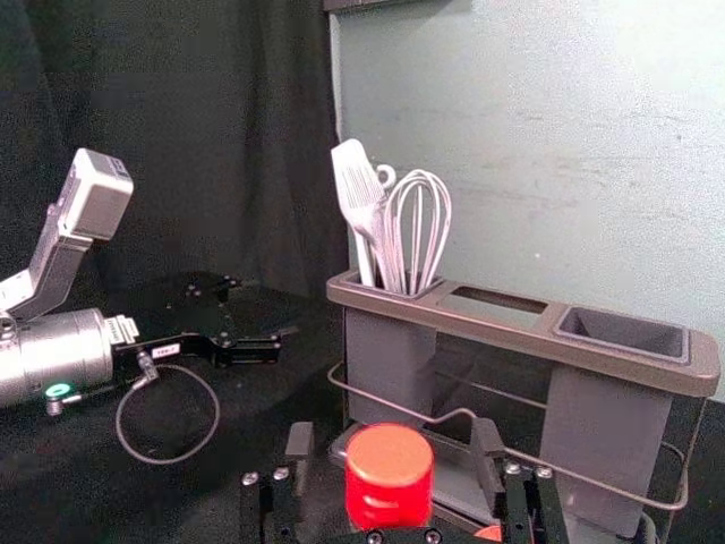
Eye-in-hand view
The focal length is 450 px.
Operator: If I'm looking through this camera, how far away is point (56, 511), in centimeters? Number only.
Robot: 34.0
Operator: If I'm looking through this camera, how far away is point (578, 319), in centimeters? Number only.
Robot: 28.4
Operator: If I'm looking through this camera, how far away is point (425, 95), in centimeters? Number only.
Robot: 83.6
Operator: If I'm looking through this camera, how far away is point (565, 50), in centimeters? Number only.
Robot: 69.3
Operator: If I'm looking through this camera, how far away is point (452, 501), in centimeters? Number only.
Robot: 31.9
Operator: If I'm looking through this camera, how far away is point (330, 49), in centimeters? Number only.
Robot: 89.2
